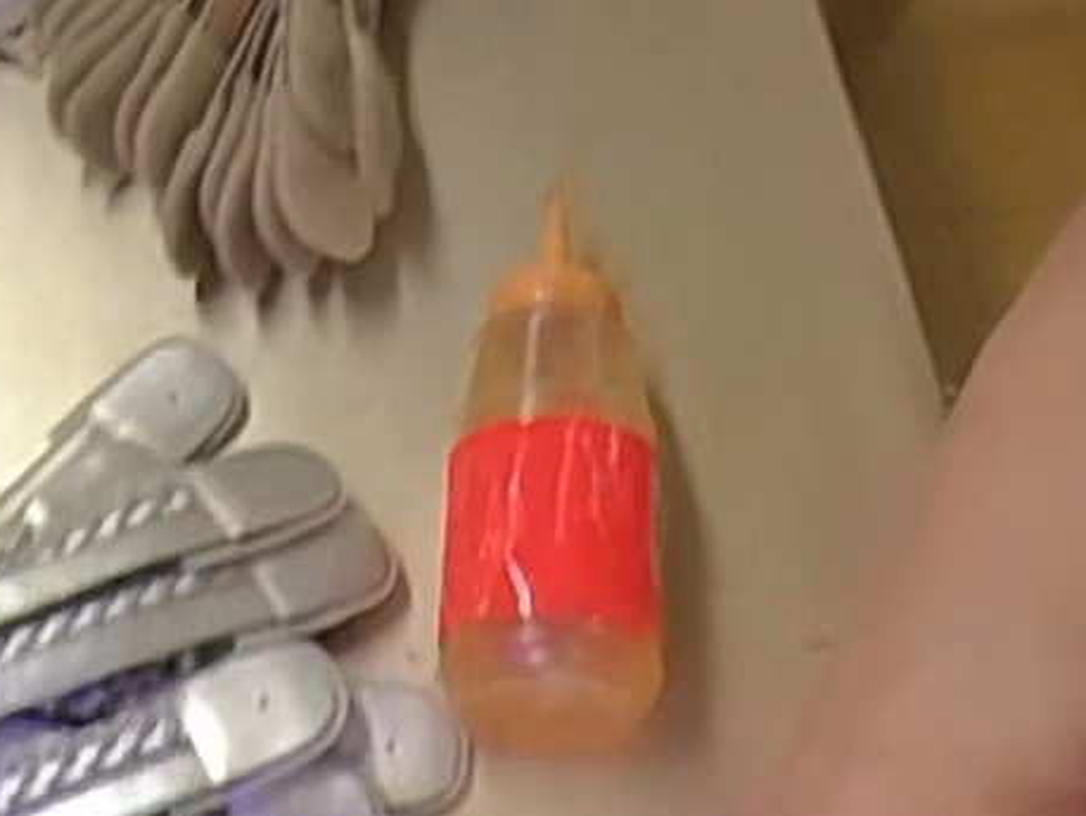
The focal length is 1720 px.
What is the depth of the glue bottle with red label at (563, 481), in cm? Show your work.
Opposite edges: (556, 204), (556, 757)
True size ≈ 13.3 cm
Size in pixels = 757 - 204 = 553 px
Depth = focal length × true size / size in pixels = 1720 × 13.3 / 553 = 41.4 cm
